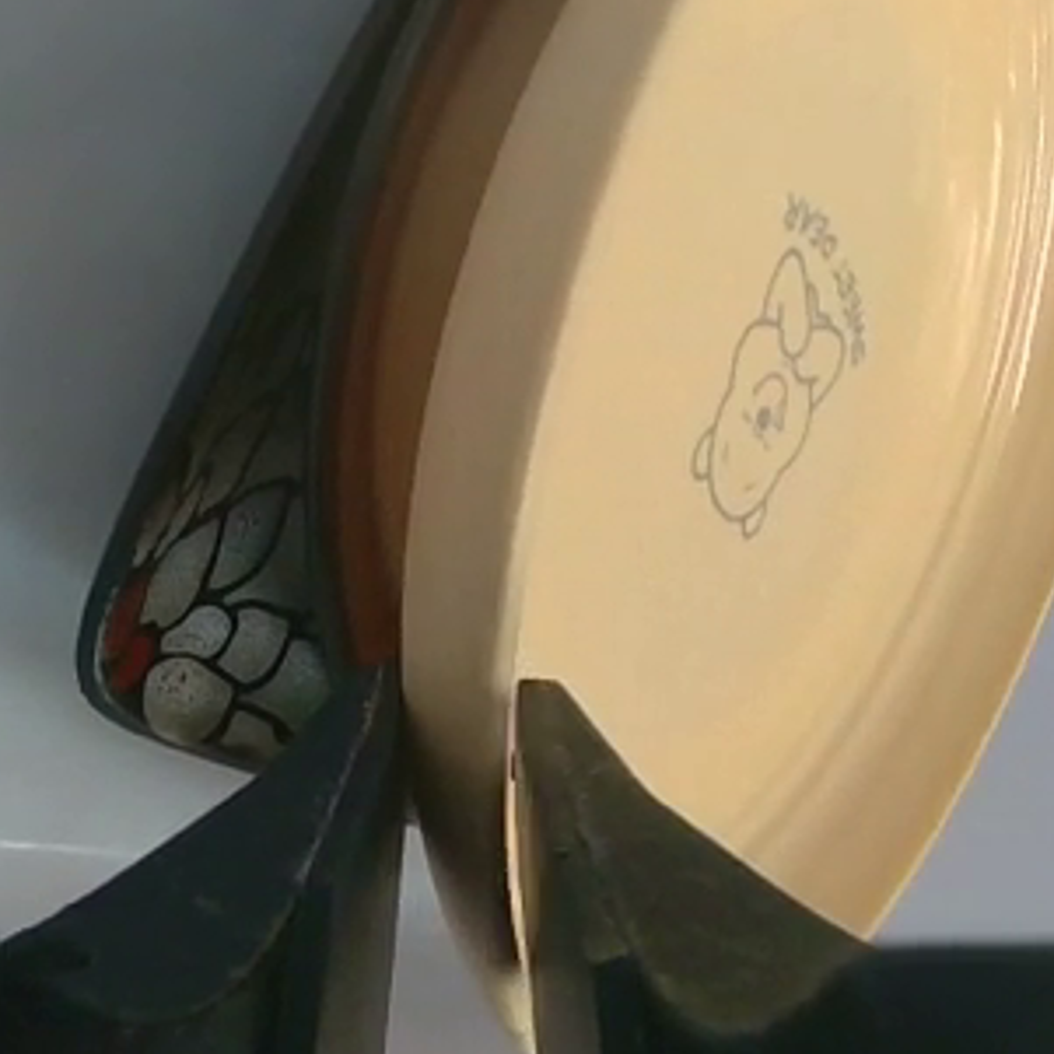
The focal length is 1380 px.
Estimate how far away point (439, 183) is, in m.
0.139
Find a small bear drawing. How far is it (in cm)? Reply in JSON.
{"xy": [789, 358], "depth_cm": 18.3}
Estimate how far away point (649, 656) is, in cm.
17.8
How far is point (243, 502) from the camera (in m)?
0.180
